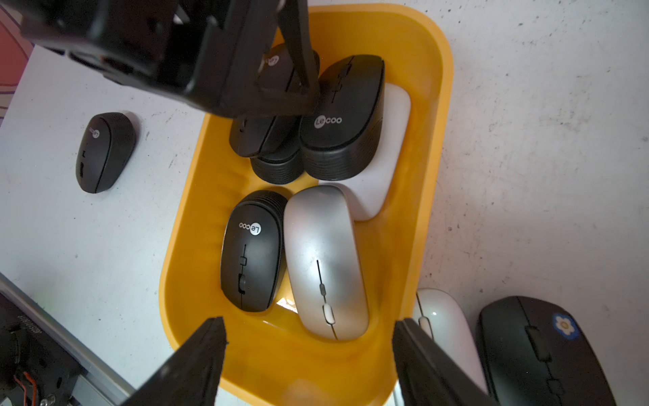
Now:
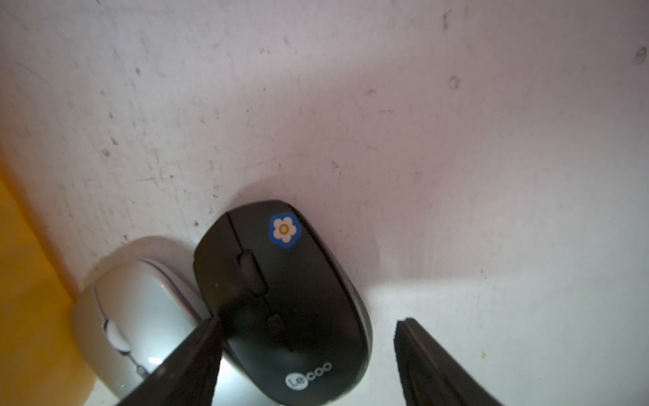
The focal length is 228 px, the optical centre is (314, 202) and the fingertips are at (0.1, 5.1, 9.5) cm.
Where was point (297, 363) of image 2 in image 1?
out of view
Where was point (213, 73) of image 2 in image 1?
[536, 221]
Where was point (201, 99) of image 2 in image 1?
[523, 230]
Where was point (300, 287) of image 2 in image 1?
[575, 371]
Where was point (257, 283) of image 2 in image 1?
[543, 351]
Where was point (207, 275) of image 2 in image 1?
[493, 328]
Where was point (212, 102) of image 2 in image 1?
[529, 234]
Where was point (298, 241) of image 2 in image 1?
[576, 338]
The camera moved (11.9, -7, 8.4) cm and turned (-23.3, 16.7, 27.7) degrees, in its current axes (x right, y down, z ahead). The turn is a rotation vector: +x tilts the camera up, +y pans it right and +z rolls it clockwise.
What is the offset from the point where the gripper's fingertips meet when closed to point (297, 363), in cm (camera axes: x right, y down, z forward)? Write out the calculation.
Match in image 1: out of view, so can't triangulate
Depth ≈ 9.2 cm
Right of the camera ≈ -0.7 cm
Down from the camera ≈ 6.1 cm
Offset = (right, down, depth) - fingertips = (-0.7, 6.1, 9.2) - (0.1, 5.1, 9.5) = (-0.8, 1.0, -0.3) cm
Would the fingertips close on that exact spot? yes
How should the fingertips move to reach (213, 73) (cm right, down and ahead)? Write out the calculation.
Match in image 1: (536, 221)
Lens distortion: small
Without the rotation = (536, 221) rotated by (23.3, -16.7, -27.7) degrees = (418, 49)
Parallax in x = 418 - 213 = 205 px
Pixels from centre = 418 - 314 = 104 px
Depth = (focal length × move right - pixels from centre × move ahead) / parallax = (228 × 11.9 - 104 × 8.4) / 205 = (2713.2 - 873.6) / 205 = 1839.6 / 205 = 9.0 cm
Right of the camera ≈ -4.0 cm
Down from the camera ≈ -4.8 cm
Offset = (right, down, depth) - fingertips = (-4.0, -4.8, 9.0) - (0.1, 5.1, 9.5) = (-4.1, -9.9, -0.5) cm
Would the fingertips close on that exact spot? no
